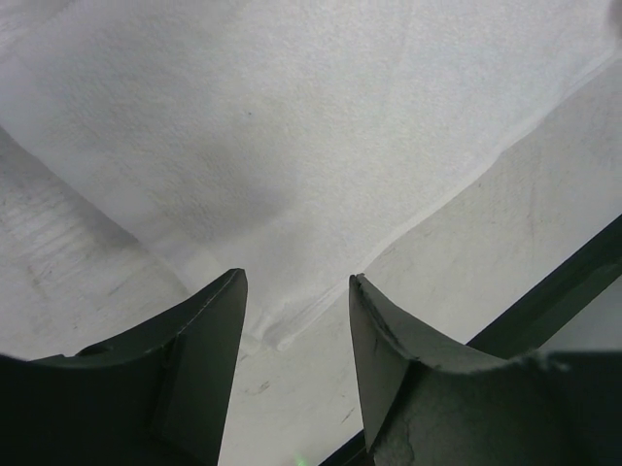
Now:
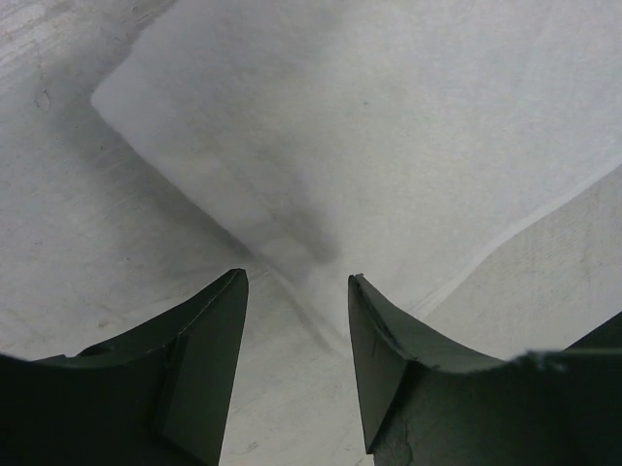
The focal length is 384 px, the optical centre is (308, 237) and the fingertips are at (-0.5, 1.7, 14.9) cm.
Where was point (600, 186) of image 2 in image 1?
[539, 150]
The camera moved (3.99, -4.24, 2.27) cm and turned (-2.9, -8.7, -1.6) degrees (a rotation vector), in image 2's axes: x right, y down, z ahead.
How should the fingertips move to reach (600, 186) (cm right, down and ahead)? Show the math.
In image 1: (539, 150)
Lens distortion: small
With the camera's turn undone = (539, 150) rotated by (2.9, 8.7, 1.6) degrees = (634, 126)
Parallax in y = 126 - 186 = -60 px
Pixels from centre = 126 - 237 = -111 px
Depth = (focal length × move down - pixels from centre × move ahead) / parallax = (384 × (-4.24) - (-111) × 2.27) / (-60) = (-1628.16 - (-251.97)) / (-60) = -1376.19 / (-60) = 22.9 cm
Right of the camera ≈ 17.6 cm
Down from the camera ≈ -3.1 cm
Offset = (right, down, depth) - fingertips = (17.6, -3.1, 22.9) - (-0.5, 1.7, 14.9) = (18.1, -4.8, 8.0) cm
Between the fingers? no
